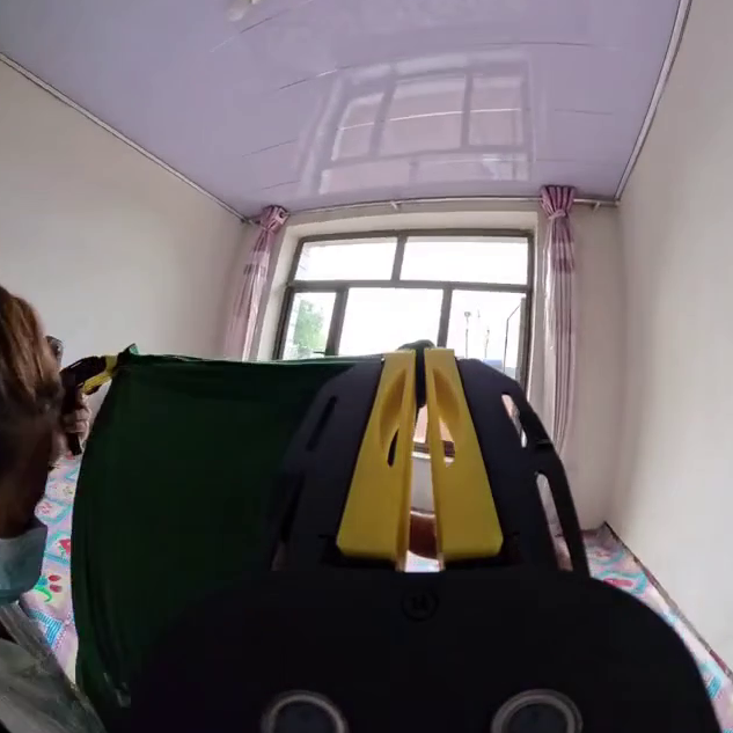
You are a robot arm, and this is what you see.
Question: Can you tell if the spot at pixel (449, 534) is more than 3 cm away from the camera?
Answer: Yes

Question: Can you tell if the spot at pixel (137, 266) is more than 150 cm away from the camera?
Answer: Yes

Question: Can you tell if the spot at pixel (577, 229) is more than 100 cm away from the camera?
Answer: Yes

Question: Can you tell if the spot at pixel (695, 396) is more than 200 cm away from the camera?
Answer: No

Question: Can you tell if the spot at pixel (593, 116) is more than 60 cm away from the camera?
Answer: Yes

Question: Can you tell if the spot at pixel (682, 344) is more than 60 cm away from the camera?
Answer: Yes

